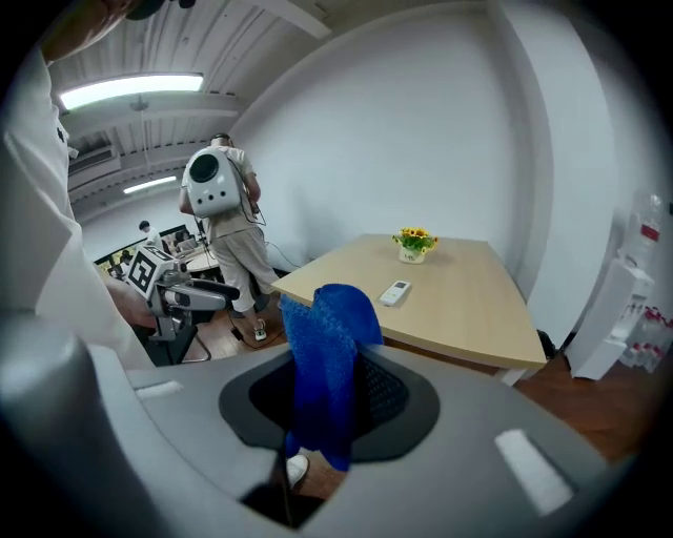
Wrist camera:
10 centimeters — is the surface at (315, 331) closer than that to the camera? yes
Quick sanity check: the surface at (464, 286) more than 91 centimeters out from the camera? no
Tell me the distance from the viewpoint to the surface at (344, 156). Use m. about 1.22 meters
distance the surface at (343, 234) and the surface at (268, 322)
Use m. about 1.18 meters
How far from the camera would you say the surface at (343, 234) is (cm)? about 158 centimeters
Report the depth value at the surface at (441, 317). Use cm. about 39 centimeters
